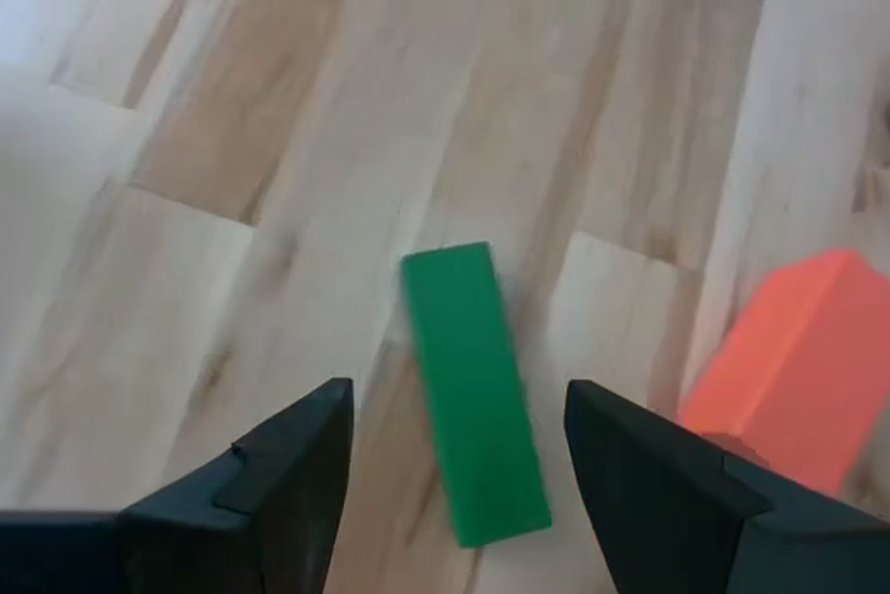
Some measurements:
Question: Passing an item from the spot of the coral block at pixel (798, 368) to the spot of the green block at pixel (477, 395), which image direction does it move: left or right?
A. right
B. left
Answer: B

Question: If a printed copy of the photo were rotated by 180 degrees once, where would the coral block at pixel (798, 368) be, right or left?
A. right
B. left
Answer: B

